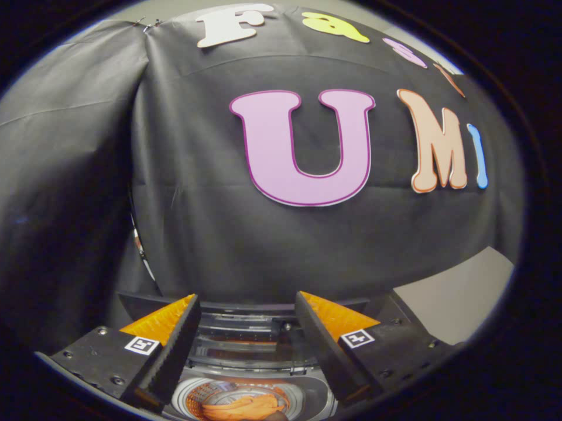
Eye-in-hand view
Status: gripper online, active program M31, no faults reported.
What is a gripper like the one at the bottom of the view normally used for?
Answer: Grasping and holding objects
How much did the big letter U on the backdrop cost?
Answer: I can't tell the price of the letter U from a photo.
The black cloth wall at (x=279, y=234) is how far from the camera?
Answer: 0.42 metres
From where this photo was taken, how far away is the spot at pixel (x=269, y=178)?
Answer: 0.39 metres
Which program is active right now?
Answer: Program M31
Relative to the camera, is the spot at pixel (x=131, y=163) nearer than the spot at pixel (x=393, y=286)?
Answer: yes
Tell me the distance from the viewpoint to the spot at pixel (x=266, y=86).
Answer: 0.32 metres
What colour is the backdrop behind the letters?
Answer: Black
